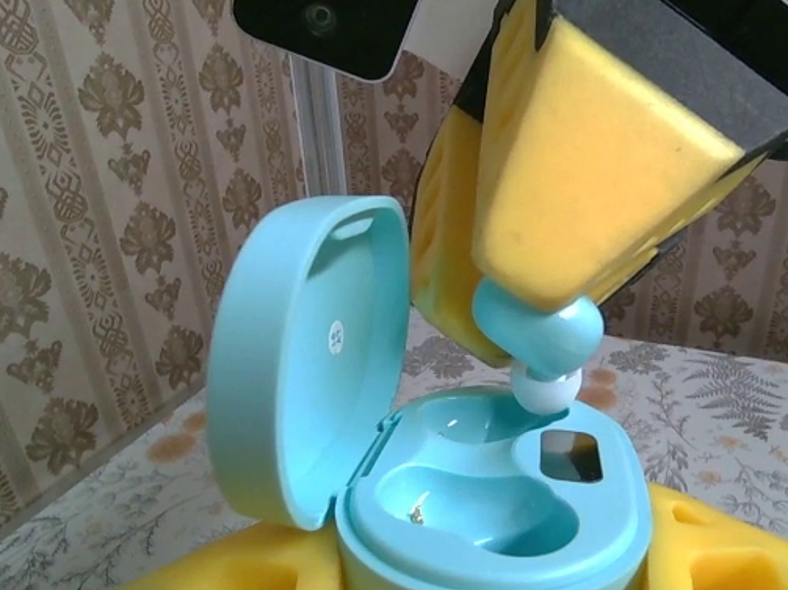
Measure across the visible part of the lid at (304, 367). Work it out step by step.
Real size: about 3.7 cm
Edge pixels: (285, 523), (326, 197)
Size in the image = sqrt((326 - 285)^2 + (523 - 197)^2) = 329 px
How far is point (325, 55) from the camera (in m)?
0.156
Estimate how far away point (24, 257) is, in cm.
48.9
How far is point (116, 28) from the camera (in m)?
0.537
